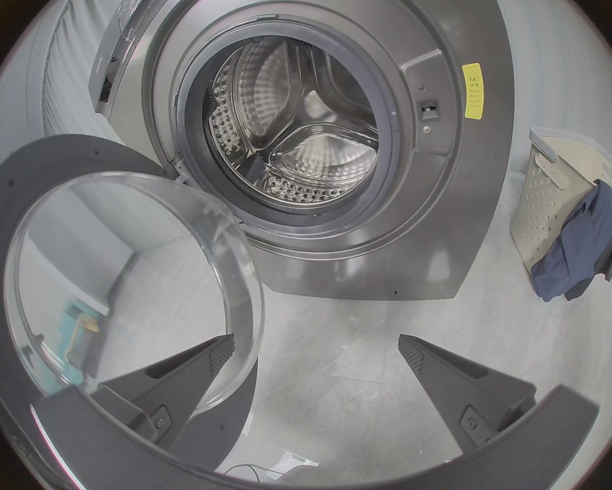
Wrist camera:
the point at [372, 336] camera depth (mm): 432
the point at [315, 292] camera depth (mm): 547
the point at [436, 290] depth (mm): 357
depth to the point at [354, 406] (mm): 332
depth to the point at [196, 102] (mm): 185
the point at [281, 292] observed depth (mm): 638
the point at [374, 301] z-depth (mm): 493
